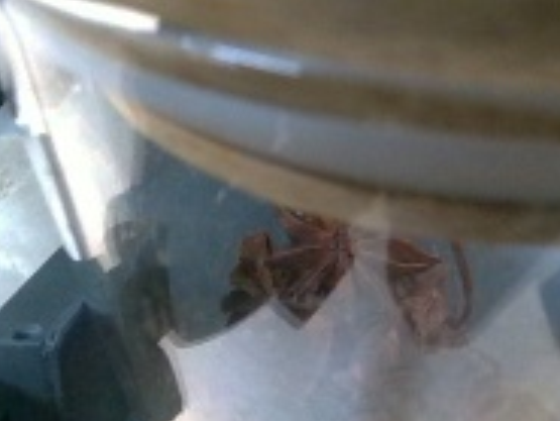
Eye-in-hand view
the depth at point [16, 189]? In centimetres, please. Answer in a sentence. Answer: The range from the camera to point [16, 189] is 14.0 cm.
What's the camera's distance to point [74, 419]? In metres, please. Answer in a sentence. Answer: The depth of point [74, 419] is 0.072 m.
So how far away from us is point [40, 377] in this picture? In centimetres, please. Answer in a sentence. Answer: Point [40, 377] lies at roughly 6.9 cm from the camera.
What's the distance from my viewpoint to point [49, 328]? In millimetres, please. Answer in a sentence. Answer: From the viewpoint of this photo, point [49, 328] is 71 mm away.
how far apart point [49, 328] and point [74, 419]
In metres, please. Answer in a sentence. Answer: The 3D distance between point [49, 328] and point [74, 419] comes to 0.010 m.
